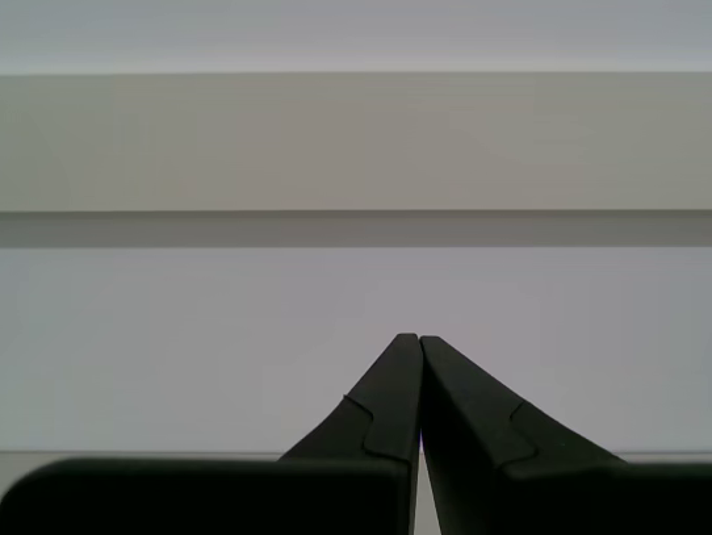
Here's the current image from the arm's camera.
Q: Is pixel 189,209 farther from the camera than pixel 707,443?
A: no
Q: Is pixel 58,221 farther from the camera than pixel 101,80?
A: yes
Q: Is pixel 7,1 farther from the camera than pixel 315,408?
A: no
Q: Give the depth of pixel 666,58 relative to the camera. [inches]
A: 16.6 inches
